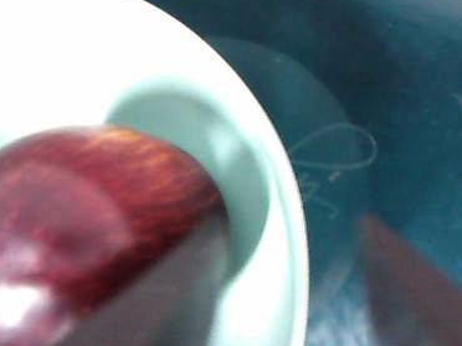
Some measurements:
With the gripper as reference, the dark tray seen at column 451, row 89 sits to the right.
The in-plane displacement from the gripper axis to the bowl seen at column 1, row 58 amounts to 6.8 cm left and 3.3 cm up.
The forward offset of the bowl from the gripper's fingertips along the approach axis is 2.3 cm.
